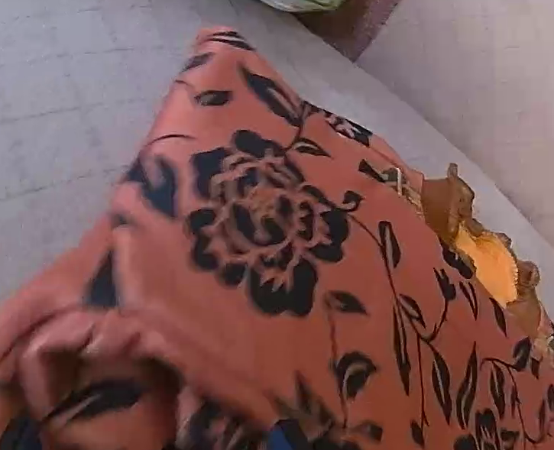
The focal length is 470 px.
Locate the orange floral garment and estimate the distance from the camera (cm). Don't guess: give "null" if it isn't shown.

(306,257), 16.6 centimeters

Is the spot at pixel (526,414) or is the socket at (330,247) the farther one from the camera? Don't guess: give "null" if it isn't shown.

null

